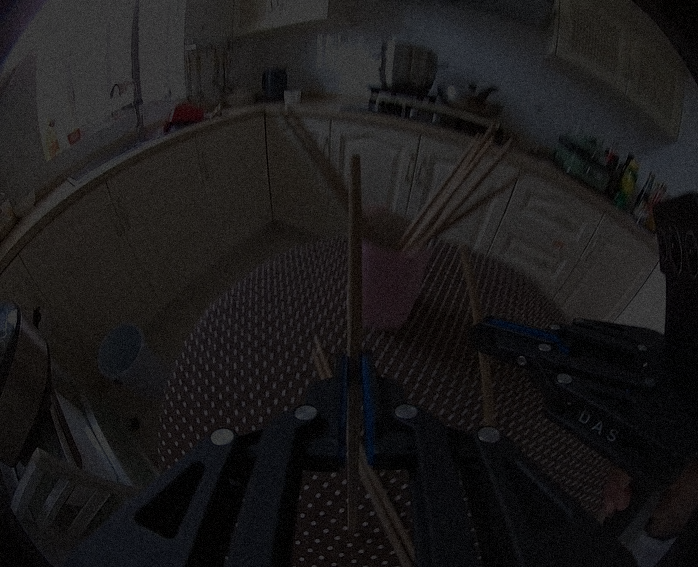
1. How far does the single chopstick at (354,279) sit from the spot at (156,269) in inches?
46.2
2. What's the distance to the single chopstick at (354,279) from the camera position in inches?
5.6
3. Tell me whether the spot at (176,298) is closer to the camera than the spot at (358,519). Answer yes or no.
no
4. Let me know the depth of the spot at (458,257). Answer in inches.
16.1
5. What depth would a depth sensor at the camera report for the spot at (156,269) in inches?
37.3
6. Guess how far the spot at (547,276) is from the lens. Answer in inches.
38.6
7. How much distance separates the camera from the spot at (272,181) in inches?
54.8
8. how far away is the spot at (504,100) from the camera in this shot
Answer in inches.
38.9
